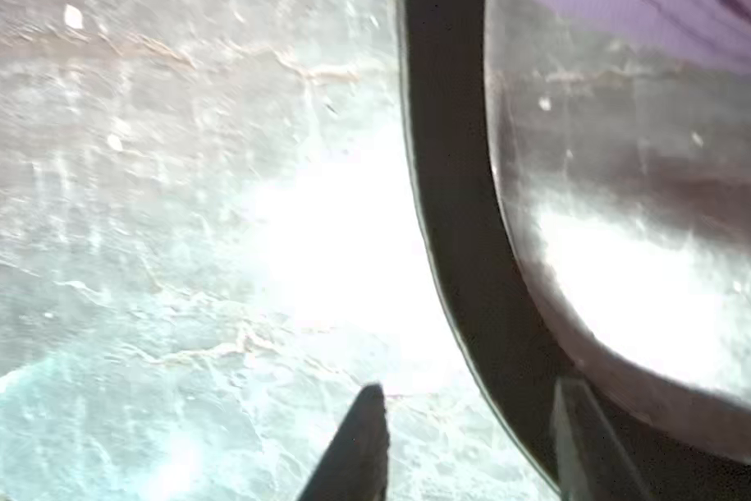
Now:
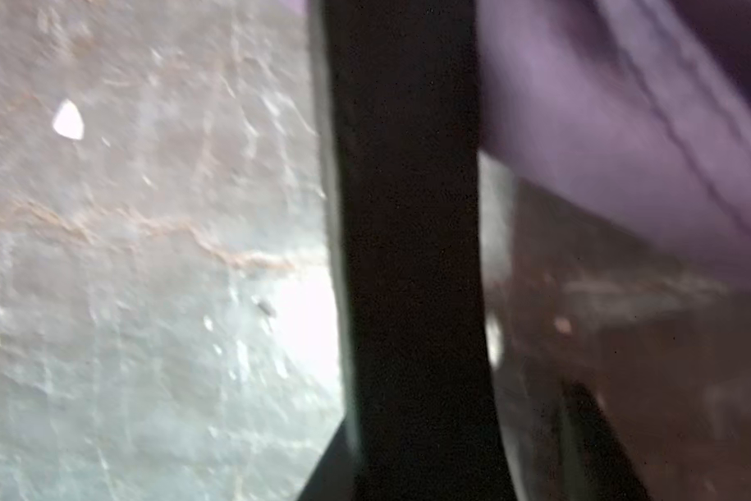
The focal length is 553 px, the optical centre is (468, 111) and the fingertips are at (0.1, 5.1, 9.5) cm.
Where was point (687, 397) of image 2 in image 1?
[626, 147]
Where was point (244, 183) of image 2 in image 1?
[316, 15]
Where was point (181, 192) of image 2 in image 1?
[266, 25]
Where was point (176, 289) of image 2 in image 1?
[263, 97]
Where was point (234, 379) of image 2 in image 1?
[309, 159]
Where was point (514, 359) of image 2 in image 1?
[510, 130]
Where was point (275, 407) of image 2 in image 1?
[341, 178]
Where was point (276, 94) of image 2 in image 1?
out of view
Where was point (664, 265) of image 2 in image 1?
[614, 58]
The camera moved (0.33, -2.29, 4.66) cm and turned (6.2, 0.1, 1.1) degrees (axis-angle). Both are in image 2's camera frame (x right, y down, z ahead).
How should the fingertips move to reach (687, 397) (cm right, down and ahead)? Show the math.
Match in image 1: (626, 147)
Lens distortion: small
Without the rotation = (626, 147) rotated by (-6.2, -0.1, -1.1) degrees = (628, 205)
Parallax in y = 205 - 397 = -192 px
Pixels from centre = 205 - 111 = 94 px
Depth = (focal length * move down - pixels from centre * move ahead) / parallax = (553 * (-2.29) - 94 * 4.66) / (-192) = (-1266.37 - 438.04) / (-192) = -1704.41 / (-192) = 8.9 cm
Right of the camera: about 3.5 cm
Down from the camera: about 4.3 cm
Offset = (right, down, depth) - fingertips = (3.5, 4.3, 8.9) - (0.1, 5.1, 9.5) = (3.4, -0.8, -0.6) cm
Between the fingers? maybe
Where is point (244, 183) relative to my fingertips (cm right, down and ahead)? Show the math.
Match in image 1: (316, 15)
Lens distortion: small, but non-square pixels can throw off triangulation
Depth by eye: about 12.5 cm
Right of the camera = (x - centre x) * depth / focal length = (244 - 468) * 12.5 / 553 = -5.1 cm
Down from the camera = (y - centre y) * depth / focal length = (183 - 111) * 12.5 / 553 = 1.6 cm
Offset = (right, down, depth) - fingertips = (-5.1, 1.6, 12.5) - (0.1, 5.1, 9.5) = (-5.2, -3.5, 3.0) cm
Between the fingers? no
